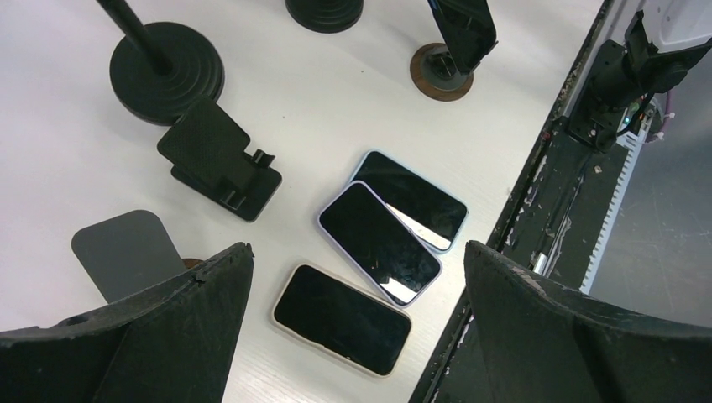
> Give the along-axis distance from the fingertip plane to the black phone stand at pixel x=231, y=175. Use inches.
6.8 in
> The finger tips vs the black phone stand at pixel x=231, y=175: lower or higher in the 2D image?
Lower
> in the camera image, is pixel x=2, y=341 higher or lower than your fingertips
Lower
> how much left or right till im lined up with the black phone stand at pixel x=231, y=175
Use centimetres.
Left 12.8 cm
